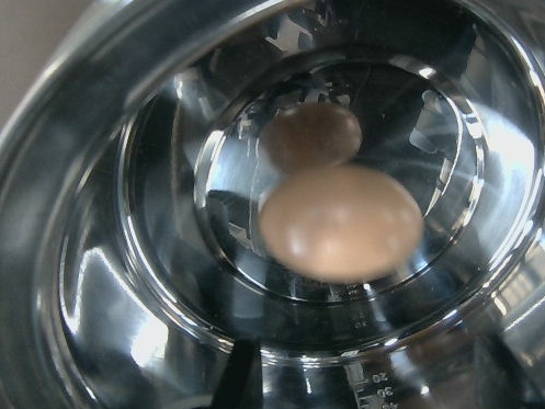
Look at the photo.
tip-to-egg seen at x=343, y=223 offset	left by 0.01 m, up by 0.03 m, forward by 0.06 m
